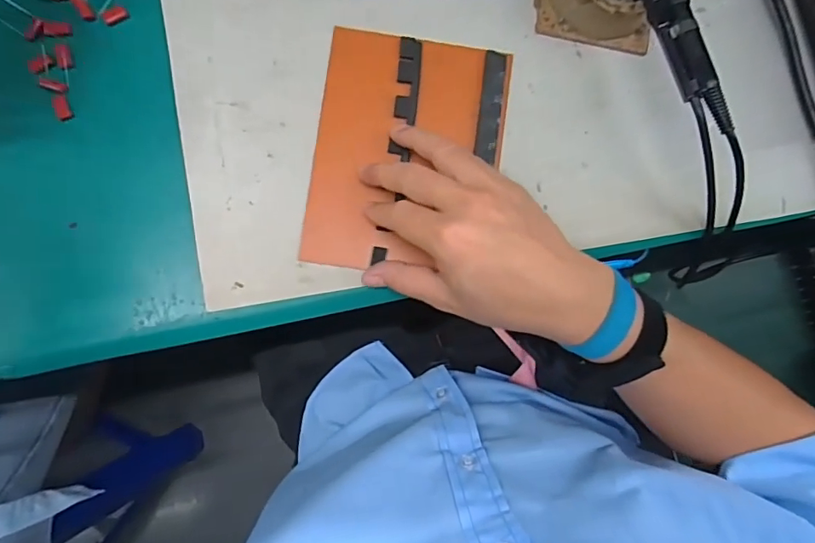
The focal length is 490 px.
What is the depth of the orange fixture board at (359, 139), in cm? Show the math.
Edge pixels: (399, 35), (362, 270)
True size ≈ 16.9 cm
Size in pixels = sqrt((399 - 362)^2 + (270 - 35)^2) = 238 px
Distance = focal length * true size / size in pixels = 490 * 16.9 / 238 = 34.8 cm
